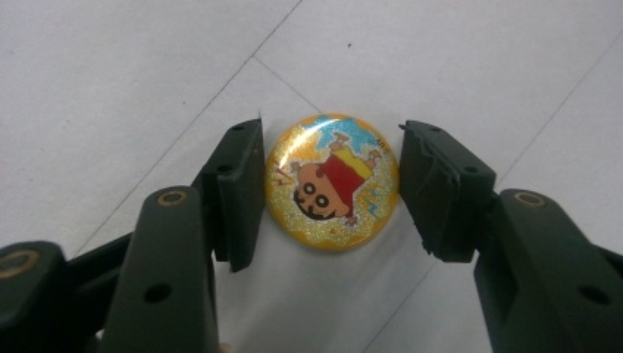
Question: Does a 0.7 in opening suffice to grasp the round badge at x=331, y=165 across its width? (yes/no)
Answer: no

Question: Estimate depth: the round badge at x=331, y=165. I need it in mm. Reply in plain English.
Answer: The camera is separated from the round badge at x=331, y=165 by 101 mm.

